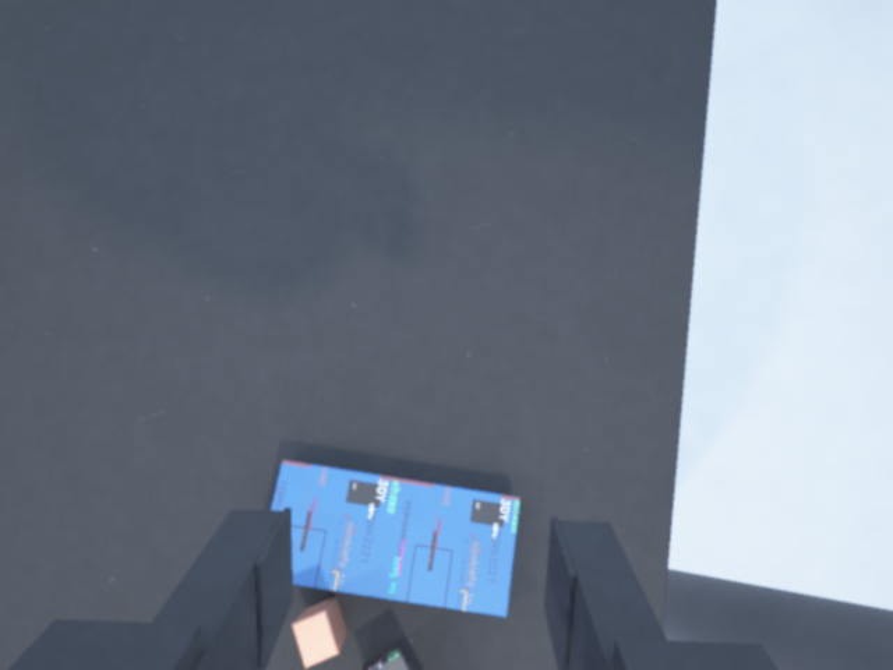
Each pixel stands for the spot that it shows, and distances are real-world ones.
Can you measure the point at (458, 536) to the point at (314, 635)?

About 0.085 m

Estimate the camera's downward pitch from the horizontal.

About 73°

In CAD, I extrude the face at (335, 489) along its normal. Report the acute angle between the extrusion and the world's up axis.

About 0°

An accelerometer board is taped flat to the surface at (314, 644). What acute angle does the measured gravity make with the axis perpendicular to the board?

About 0°

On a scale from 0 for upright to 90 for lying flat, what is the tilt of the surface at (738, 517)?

About 90°

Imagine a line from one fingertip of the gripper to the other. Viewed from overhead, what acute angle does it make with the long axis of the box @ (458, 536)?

About 7°

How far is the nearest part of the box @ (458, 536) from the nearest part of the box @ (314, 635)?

About 0.005 m

